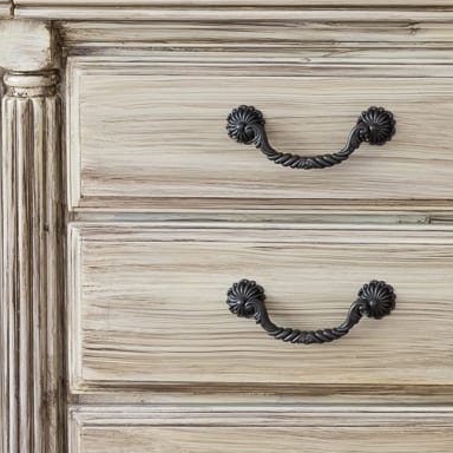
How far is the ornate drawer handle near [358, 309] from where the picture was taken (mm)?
1587 mm
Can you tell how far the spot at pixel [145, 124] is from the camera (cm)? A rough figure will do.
159 cm
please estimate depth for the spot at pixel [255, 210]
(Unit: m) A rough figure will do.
1.60 m
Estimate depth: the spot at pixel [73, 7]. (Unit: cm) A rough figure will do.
157 cm
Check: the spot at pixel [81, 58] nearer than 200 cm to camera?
Yes
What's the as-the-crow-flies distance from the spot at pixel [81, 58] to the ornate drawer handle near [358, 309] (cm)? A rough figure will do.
30 cm
